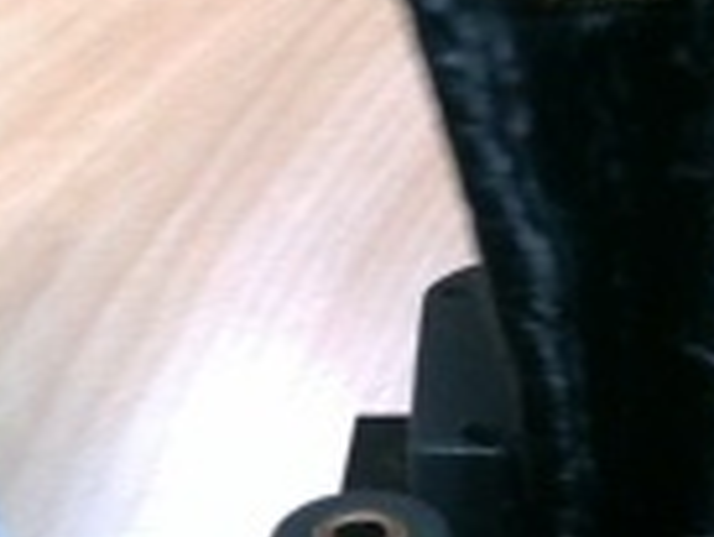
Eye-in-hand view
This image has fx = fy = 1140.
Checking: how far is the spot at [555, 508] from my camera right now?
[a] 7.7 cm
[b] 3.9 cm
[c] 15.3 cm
a
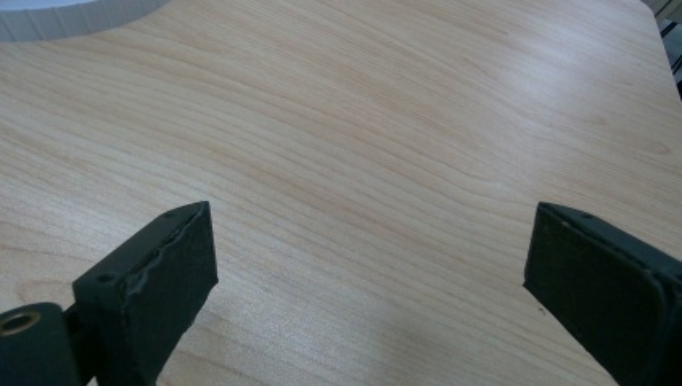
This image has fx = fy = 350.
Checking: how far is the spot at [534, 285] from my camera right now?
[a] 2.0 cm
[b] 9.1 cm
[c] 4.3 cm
b
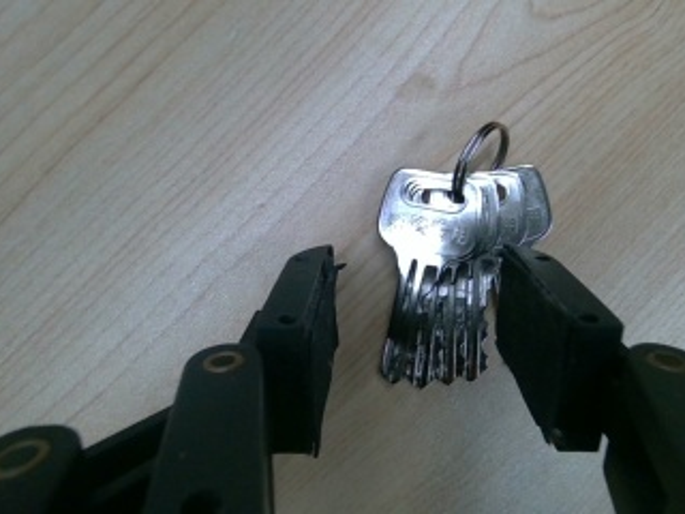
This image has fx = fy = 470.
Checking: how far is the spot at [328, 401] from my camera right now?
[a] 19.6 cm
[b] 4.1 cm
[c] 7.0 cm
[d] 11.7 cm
d
